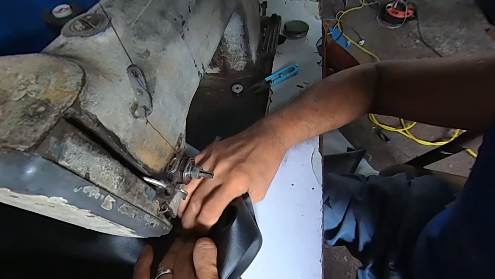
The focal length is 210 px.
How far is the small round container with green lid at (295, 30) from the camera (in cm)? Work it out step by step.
Endpoints: (282, 29), (308, 29)
Actual size ≈ 5.9 cm
Size in pixels = 308 − 282 = 26 px
Depth = focal length × actual size ÷ size in pixels = 210 × 5.9 ÷ 26 = 47.7 cm
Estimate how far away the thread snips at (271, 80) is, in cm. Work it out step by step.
Endpoints: (252, 90), (299, 66)
Actual size ≈ 9.9 cm
Size in pixels = √((299 − 252)² + (90 − 66)²) = 53 px
Depth = focal length × actual size ÷ size in pixels = 210 × 9.9 ÷ 53 = 39.2 cm
